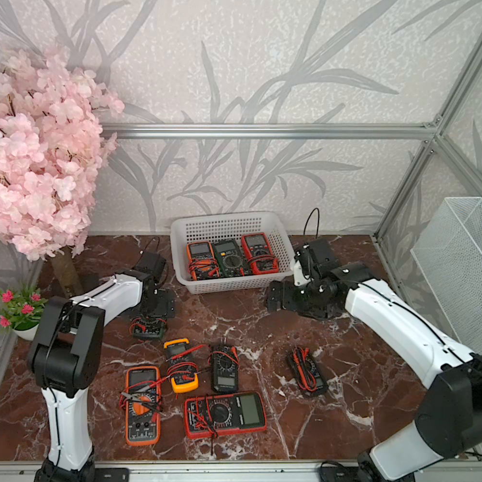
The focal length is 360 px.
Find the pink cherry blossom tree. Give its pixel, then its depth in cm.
(20, 149), 53.8 cm
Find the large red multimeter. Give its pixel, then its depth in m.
(205, 416), 0.811 m
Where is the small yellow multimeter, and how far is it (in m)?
(185, 379), 0.860 m
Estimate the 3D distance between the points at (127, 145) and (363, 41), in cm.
64.0
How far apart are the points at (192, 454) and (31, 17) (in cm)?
103.0
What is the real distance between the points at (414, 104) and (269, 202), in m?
0.467
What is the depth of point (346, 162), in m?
1.071
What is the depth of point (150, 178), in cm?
111.2
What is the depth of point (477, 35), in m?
0.806
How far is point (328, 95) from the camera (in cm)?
91.6
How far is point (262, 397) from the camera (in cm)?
86.2
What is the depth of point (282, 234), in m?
1.109
